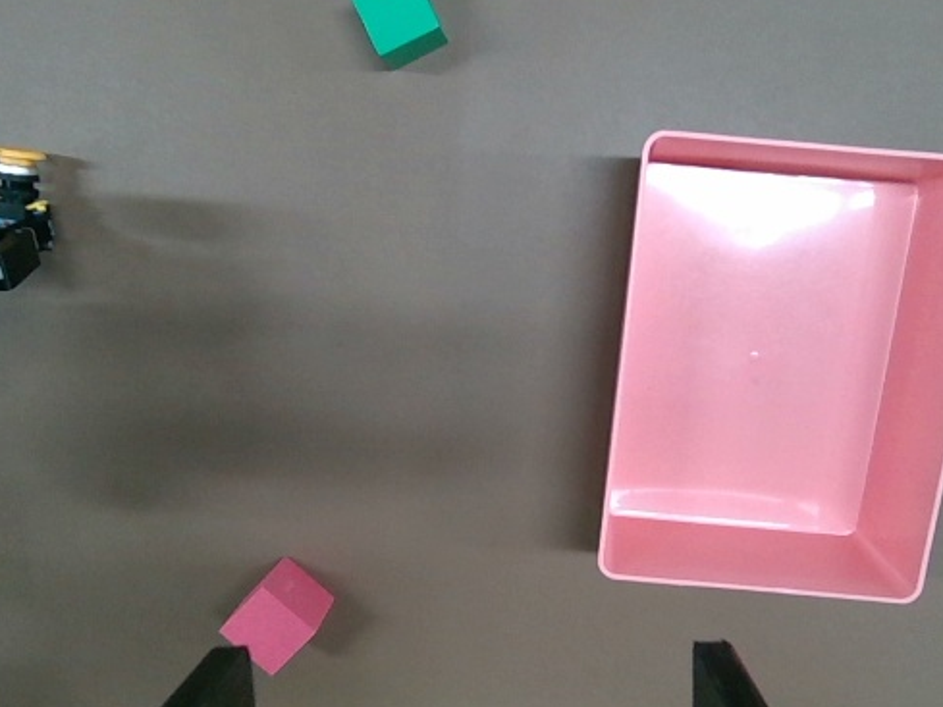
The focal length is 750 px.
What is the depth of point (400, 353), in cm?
63.0
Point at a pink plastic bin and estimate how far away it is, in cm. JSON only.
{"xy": [808, 278], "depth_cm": 60.0}
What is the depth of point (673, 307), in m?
0.61
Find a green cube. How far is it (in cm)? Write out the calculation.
Position in the image: (392, 2)
Edge pixels: (366, 31), (430, 1)
Apparent size = √((430 − 366)² + (31 − 1)²) = 71 px
Physical size ≈ 5.0 cm
Depth = focal length × physical size ÷ apparent size = 750 × 5.0 ÷ 71 = 52.8 cm
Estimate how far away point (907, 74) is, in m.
0.56
